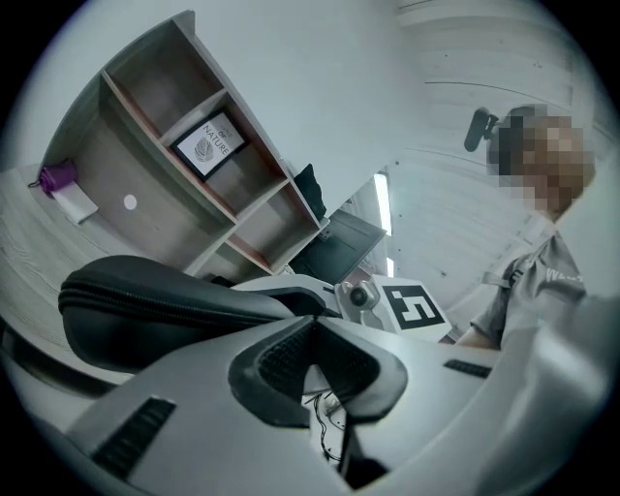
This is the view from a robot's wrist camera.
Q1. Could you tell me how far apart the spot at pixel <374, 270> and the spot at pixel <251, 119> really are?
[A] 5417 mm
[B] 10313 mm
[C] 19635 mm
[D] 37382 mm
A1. A

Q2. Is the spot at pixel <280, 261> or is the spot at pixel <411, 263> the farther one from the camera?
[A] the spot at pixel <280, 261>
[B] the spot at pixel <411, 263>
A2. B

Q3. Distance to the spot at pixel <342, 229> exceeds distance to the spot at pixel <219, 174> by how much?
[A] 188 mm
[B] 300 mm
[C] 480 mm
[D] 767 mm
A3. D

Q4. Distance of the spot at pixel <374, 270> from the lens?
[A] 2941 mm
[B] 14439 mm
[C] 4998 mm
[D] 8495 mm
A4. C

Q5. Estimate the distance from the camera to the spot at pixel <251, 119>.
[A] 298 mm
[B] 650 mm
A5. A

